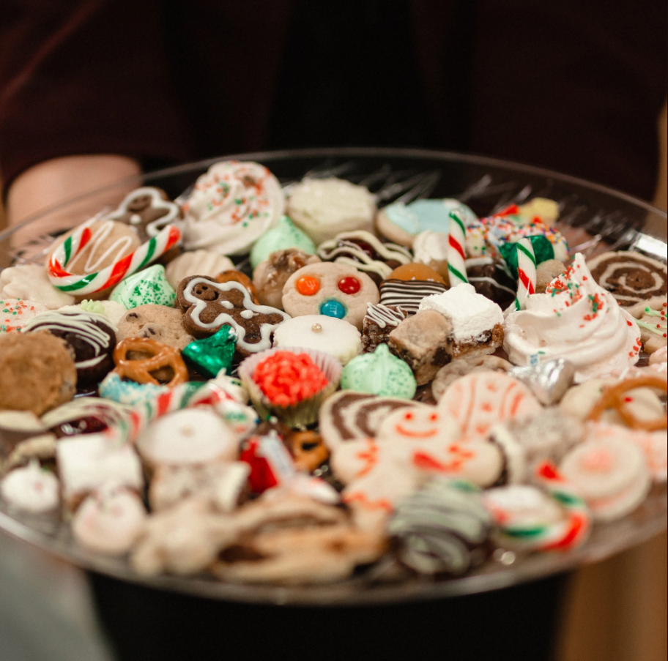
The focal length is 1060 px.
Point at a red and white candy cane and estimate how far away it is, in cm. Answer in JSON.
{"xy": [110, 271], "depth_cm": 50.3}
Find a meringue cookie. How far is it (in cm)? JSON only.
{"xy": [573, 326], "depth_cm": 46.1}
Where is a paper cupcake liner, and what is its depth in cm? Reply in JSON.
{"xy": [304, 406], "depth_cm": 44.0}
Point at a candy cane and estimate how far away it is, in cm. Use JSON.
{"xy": [184, 401], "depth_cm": 42.6}
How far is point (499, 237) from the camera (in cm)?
52.9
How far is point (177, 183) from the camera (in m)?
0.59
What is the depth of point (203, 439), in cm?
40.4
